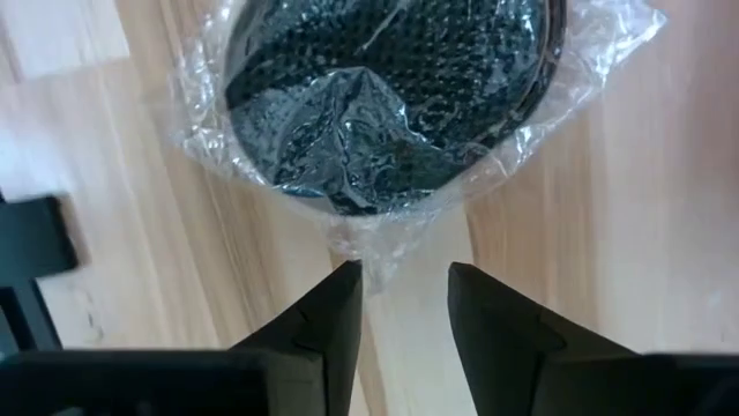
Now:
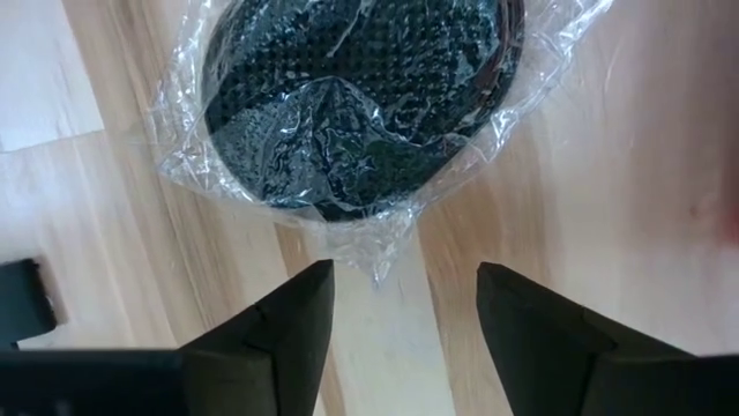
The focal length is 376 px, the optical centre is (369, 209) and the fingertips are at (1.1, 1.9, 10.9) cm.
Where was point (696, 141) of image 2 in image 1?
out of view
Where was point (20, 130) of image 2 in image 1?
[41, 55]
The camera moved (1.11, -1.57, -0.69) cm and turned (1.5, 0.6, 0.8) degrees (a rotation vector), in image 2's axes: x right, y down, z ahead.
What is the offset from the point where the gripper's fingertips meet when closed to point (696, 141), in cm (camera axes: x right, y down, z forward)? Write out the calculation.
In image 1: out of view, so can't triangulate
Estimated depth ≈ 11.1 cm
Right of the camera = (x - centre x) × depth / focal length = (696 - 369) × 11.1 / 376 = 9.7 cm
Down from the camera = (y - centre y) × depth / focal length = (141 - 209) × 11.1 / 376 = -2.0 cm
From the fingertips = (right, down, depth) - fingertips = (9.7, -2.0, 11.1) - (1.1, 1.9, 10.9) = (8.6, -3.9, 0.2) cm
Between the fingers? no
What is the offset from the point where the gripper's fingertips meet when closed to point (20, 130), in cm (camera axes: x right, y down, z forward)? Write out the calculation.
In image 1: (41, 55)
Lens distortion: small
With the camera's turn undone = (41, 55) rotated by (-1.5, -0.6, -0.8) degrees = (35, 70)
Shift in y = 70 - 130 = -60 px
Pixels from centre = 70 - 209 = -139 px
Depth = (focal length × move down - pixels from centre × move ahead) / shift = (376 × (-1.57) - (-139) × (-0.69)) / (-60) = (-590.32 - 95.91) / (-60) = -686.23 / (-60) = 11.4 cm
Right of the camera = (x - centre x) × depth / focal length = (20 - 369) × 11.4 / 376 = -10.6 cm
Down from the camera = (y - centre y) × depth / focal length = (130 - 209) × 11.4 / 376 = -2.4 cm
From the fingertips = (right, down, depth) - fingertips = (-10.6, -2.4, 11.4) - (1.1, 1.9, 10.9) = (-11.7, -4.3, 0.5) cm
Between the fingers? no
